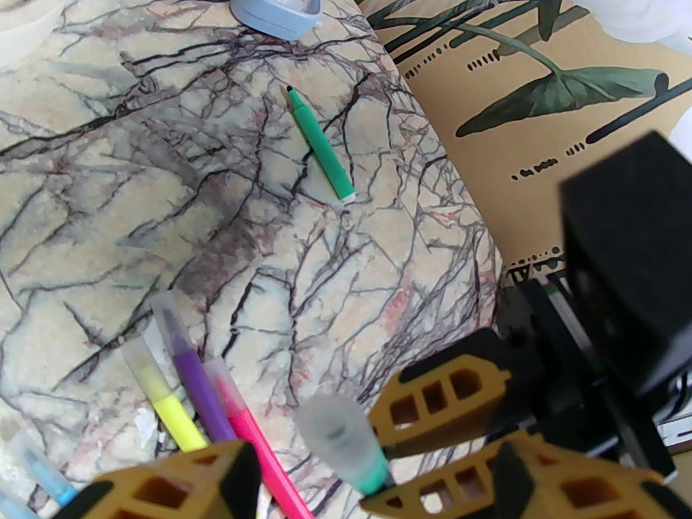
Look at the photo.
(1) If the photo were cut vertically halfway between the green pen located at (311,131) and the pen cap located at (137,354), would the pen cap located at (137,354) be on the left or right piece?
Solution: left
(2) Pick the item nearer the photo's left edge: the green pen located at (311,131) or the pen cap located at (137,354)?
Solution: the pen cap
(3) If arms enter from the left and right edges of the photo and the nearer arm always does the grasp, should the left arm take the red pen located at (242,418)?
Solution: yes
